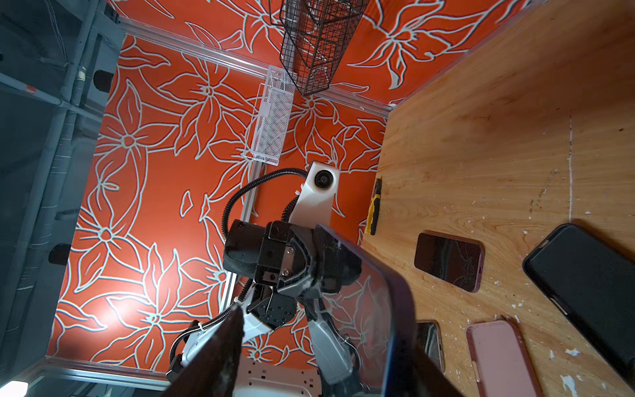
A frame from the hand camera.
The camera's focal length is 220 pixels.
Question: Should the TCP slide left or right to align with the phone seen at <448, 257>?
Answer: right

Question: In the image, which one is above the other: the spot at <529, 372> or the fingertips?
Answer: the fingertips

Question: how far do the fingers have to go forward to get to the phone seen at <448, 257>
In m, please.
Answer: approx. 0.240 metres

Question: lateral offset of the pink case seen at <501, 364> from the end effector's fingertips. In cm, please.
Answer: 24.4 centimetres to the right

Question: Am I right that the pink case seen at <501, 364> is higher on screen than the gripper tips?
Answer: no

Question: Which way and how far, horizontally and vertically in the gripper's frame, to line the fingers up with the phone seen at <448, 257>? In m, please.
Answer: 0.249 metres to the right; 0.187 metres down

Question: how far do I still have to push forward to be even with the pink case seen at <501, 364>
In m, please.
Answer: approx. 0.095 metres

